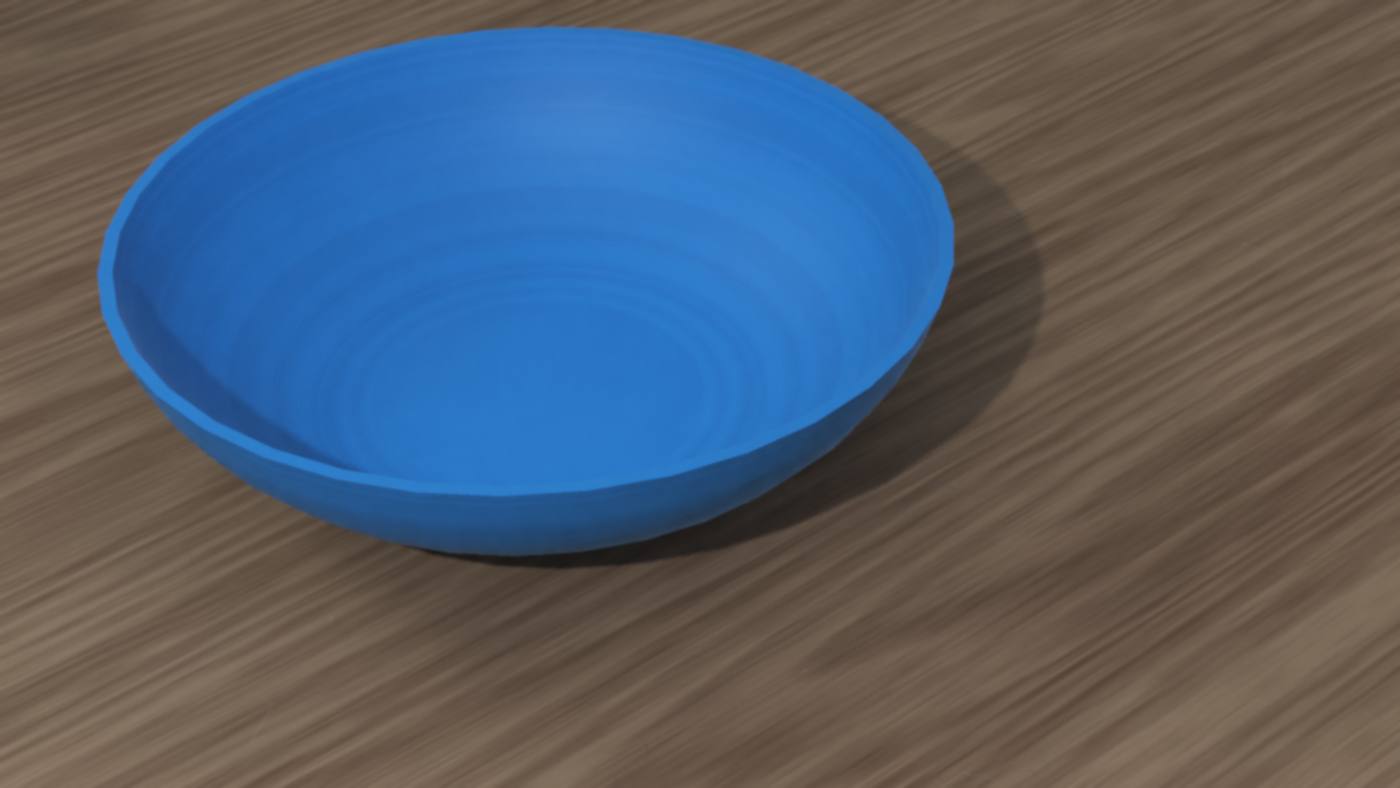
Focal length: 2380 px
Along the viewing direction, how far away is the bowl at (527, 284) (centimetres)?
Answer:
Estimated at 56.8 centimeters.
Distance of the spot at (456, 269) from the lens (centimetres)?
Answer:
The camera is 56.9 centimeters from the spot at (456, 269).
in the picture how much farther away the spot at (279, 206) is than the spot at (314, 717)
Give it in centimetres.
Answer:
My estimate is 9.8 centimeters.
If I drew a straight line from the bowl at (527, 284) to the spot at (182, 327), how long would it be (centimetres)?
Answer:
The distance is about 8.8 centimeters.
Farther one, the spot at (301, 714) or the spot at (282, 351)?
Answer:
The spot at (282, 351) is further.
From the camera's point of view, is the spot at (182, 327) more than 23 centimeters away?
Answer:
yes
